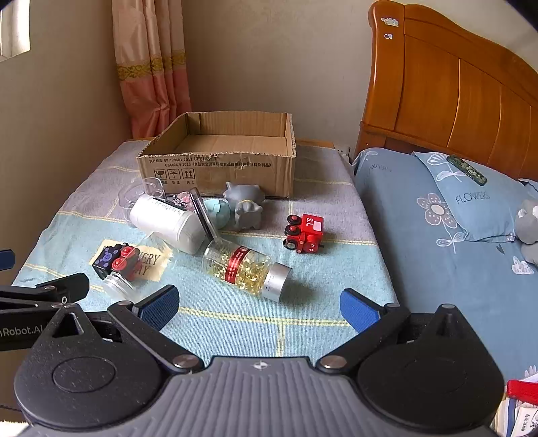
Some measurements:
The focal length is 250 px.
Q1. Assuming x increases rightward, does the cardboard box located at x=180, y=164 have a larger x-coordinate than the image's centre pixel?
A. yes
B. no
A1. B

Q2. Which side edge of the image, right or left, would the cardboard box located at x=180, y=164 reach if pushed sideways along the longest route out?
A. left
B. right
A2. B

